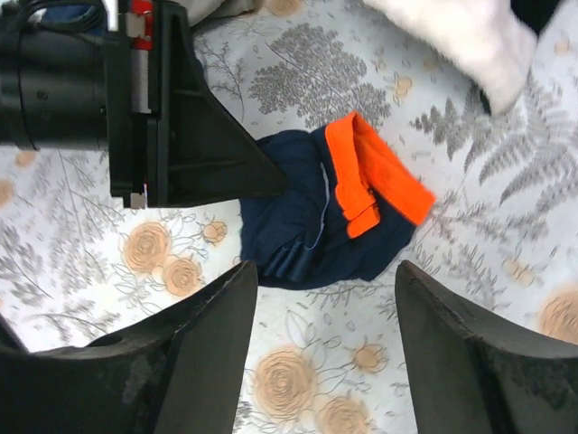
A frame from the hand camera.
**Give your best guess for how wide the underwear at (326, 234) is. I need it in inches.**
Around 4.6 inches

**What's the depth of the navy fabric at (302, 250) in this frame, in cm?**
Around 23.3 centimeters

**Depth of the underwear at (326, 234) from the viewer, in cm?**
Around 23.7 centimeters

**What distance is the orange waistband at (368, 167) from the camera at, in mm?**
Around 235 millimeters

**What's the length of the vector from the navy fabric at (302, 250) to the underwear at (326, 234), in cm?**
Around 1.8 centimeters

